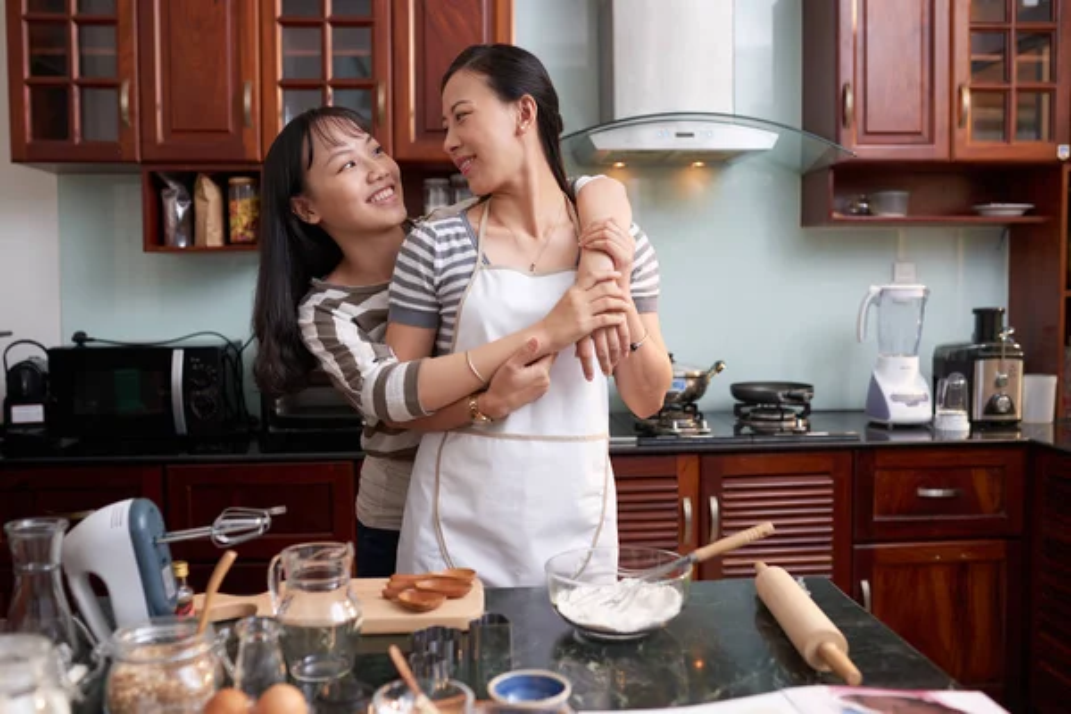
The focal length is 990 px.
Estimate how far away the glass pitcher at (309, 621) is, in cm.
111.3
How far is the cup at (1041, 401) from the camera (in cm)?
325.2
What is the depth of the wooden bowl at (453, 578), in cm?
139.1
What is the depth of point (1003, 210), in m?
3.250
